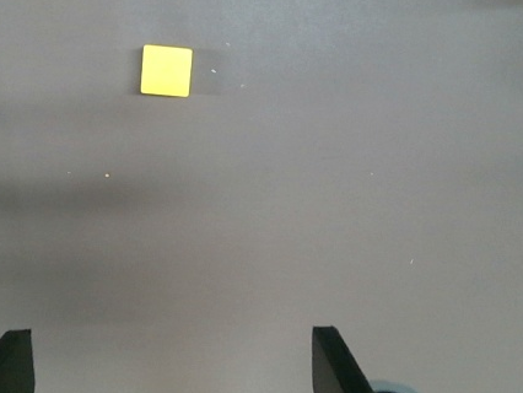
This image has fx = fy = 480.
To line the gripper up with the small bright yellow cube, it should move three centimetres to the left and twelve centimetres up.
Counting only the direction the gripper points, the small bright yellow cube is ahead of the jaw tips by thirty-three centimetres.
